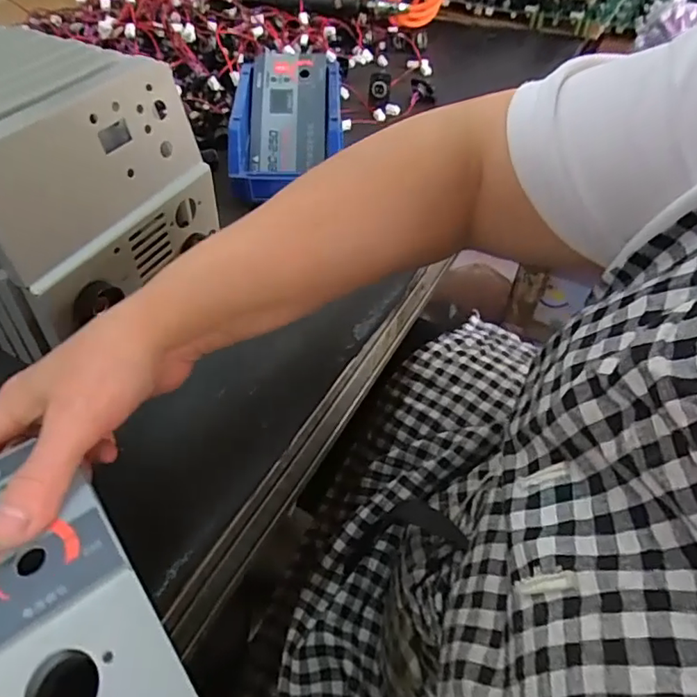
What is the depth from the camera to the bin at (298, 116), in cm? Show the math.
Edge pixels: (264, 52), (264, 202)
Actual size parallel to the image plane ≈ 14.6 cm
Size in the image = 202 − 52 = 150 px
Focal length ≈ 550 px
Depth = focal length × actual size ÷ size in the image = 550 × 14.6 ÷ 150 = 53.5 cm
